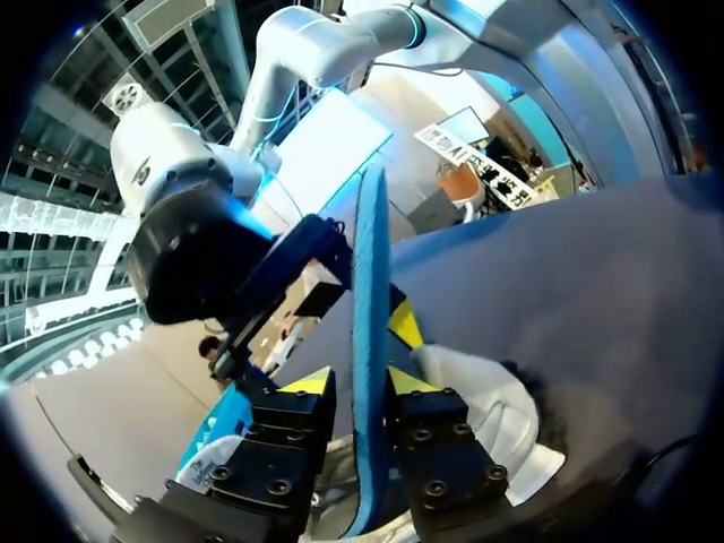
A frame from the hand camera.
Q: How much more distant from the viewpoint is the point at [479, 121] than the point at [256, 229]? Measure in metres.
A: 1.57 m
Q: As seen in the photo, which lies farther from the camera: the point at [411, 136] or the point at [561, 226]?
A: the point at [411, 136]
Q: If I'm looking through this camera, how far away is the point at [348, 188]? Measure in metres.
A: 1.95 m
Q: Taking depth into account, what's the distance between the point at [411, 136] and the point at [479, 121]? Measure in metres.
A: 0.72 m
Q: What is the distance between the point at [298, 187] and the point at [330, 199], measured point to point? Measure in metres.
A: 0.30 m
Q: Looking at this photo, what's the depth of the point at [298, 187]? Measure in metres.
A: 1.83 m
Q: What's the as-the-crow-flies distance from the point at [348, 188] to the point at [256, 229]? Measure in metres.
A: 1.97 m
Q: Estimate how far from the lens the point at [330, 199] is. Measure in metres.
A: 1.88 m
